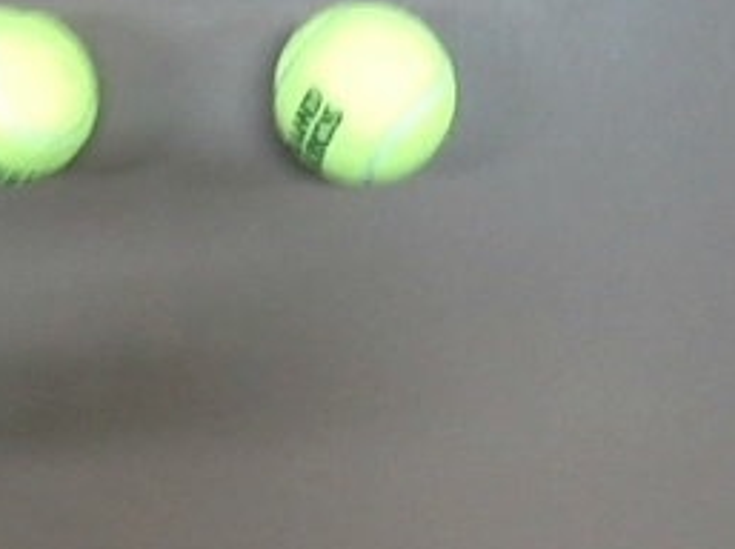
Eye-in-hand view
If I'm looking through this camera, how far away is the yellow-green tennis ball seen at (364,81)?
Its depth is about 399 mm.

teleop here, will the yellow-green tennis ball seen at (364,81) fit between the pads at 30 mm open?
No

